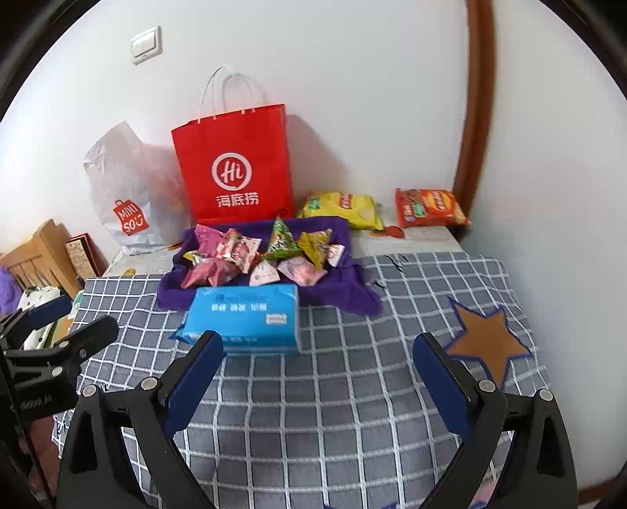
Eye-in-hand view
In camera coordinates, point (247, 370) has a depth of 12 inches.
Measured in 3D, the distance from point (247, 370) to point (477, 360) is 13 inches.
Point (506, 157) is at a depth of 16 inches.
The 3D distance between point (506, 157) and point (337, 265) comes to 19 inches.
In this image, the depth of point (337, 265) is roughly 16 inches.
